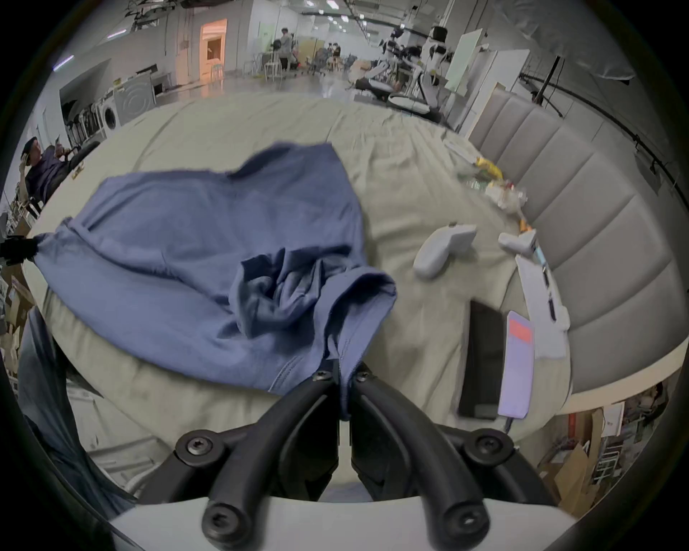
the spot at (x=288, y=273) distance from viewpoint: 18.8 centimetres
the spot at (x=226, y=162) vs the spot at (x=408, y=336) nearer: the spot at (x=408, y=336)
closer to viewer the spot at (x=179, y=219) vs the spot at (x=232, y=113): the spot at (x=179, y=219)
nearer to lens (the spot at (x=177, y=215) / the spot at (x=237, y=378)): the spot at (x=237, y=378)
measured distance the spot at (x=237, y=378) to the spot at (x=177, y=215): 24.3 centimetres
